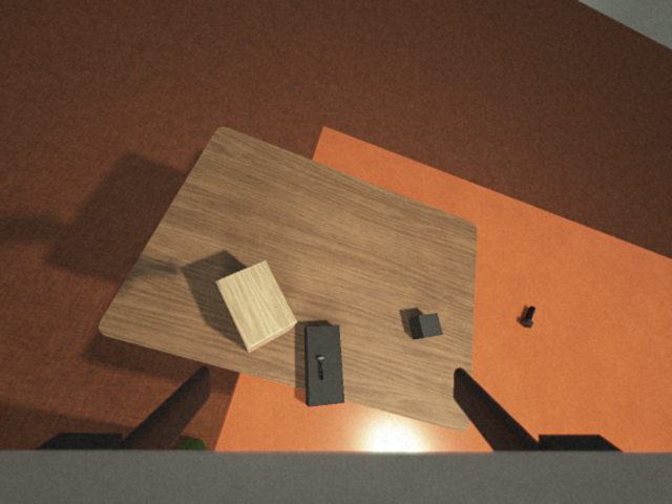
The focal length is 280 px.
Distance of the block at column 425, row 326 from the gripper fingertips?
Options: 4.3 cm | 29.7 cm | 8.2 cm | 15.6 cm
29.7 cm

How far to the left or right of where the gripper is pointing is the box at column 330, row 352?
Left by 0.3 cm

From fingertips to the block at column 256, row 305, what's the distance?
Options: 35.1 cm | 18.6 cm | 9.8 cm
18.6 cm

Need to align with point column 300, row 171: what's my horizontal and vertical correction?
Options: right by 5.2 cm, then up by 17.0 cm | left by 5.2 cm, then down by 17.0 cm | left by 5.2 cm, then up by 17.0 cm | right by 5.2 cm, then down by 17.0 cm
left by 5.2 cm, then up by 17.0 cm

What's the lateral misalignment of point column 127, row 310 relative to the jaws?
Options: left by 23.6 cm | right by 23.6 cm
left by 23.6 cm

